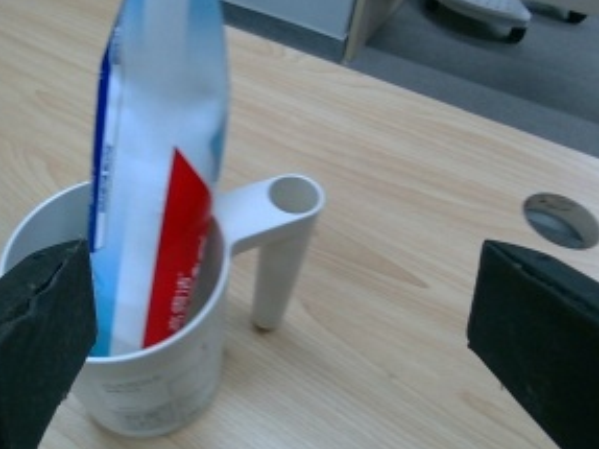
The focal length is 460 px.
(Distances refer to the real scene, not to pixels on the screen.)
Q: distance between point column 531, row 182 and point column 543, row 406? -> 297 mm
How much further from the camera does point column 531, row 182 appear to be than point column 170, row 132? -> 211 mm
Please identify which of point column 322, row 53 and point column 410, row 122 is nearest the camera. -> Point column 410, row 122
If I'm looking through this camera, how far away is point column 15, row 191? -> 275 mm
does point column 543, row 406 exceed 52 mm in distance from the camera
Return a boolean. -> True
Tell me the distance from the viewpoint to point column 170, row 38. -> 127 mm
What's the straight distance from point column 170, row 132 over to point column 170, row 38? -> 27 mm
